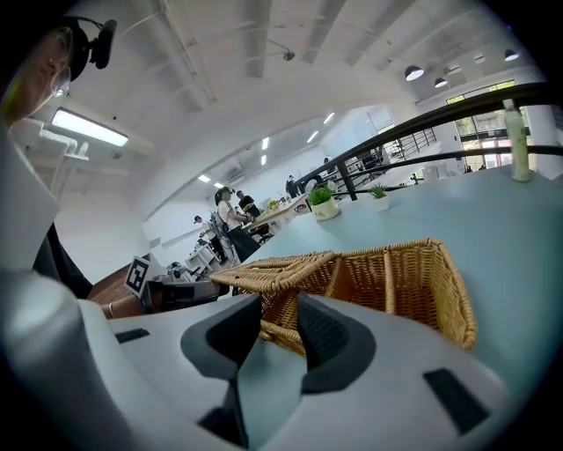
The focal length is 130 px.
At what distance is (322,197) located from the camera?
55.2 cm

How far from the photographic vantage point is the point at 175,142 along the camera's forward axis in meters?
2.005

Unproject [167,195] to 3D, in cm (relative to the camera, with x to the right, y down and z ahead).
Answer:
(-232.2, -67.2, 219.9)

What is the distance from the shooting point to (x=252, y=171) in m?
4.899

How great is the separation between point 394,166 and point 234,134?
2.670 meters

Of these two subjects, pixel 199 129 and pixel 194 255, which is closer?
pixel 199 129

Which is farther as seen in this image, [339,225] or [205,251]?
[205,251]

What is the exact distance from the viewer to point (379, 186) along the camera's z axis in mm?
366

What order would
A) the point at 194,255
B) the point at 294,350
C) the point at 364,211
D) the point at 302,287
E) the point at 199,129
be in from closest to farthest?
the point at 294,350
the point at 302,287
the point at 364,211
the point at 199,129
the point at 194,255

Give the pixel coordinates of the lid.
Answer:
(277, 266)

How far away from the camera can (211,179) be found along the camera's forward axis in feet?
15.302

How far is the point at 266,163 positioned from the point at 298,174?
136.7 centimetres

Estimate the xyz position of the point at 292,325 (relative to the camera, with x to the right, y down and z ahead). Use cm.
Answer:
(2.0, 17.0, 20.2)

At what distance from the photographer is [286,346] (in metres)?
0.164

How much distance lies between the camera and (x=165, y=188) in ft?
7.119

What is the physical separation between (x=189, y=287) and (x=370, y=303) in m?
0.275

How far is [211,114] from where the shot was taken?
6.612 ft

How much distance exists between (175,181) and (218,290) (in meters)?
3.026
